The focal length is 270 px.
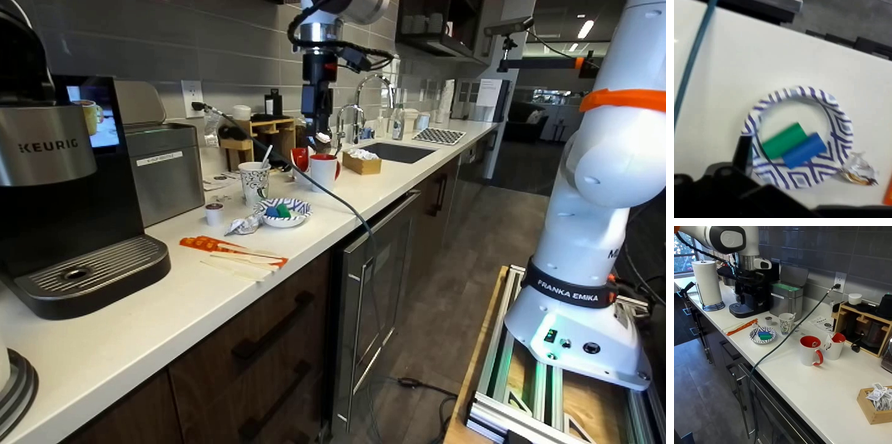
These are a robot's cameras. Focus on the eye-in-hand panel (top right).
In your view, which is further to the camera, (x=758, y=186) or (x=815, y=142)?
(x=815, y=142)

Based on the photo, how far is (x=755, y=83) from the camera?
1.173 ft

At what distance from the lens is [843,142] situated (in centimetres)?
37.0

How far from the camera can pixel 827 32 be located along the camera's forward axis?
4.414ft

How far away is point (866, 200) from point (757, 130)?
21.7cm

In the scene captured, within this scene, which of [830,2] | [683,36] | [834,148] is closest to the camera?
[683,36]

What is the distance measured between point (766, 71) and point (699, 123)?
0.115 metres

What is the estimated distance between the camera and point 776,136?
0.359 metres

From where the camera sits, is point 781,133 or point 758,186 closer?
point 758,186

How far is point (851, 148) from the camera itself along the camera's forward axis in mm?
377

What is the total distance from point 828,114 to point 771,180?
12.0 cm

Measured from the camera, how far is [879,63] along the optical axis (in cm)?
37.3

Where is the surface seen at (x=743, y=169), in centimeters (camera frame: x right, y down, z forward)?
(-1.8, 2.8, 12.4)

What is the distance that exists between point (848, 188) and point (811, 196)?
6.0 cm

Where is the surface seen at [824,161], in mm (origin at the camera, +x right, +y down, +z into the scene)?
(57, 73, 378)

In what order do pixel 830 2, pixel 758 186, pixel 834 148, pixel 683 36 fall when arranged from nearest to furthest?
pixel 758 186 → pixel 683 36 → pixel 834 148 → pixel 830 2

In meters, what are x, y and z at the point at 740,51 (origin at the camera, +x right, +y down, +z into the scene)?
(-0.055, -0.073, 0.346)

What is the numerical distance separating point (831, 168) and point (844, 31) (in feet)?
3.623

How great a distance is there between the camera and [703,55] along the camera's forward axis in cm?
34.1

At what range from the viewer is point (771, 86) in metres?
0.361

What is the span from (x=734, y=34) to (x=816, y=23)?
1063mm

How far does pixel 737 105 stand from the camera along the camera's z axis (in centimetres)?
36.2

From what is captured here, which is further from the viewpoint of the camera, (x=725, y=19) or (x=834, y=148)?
(x=834, y=148)
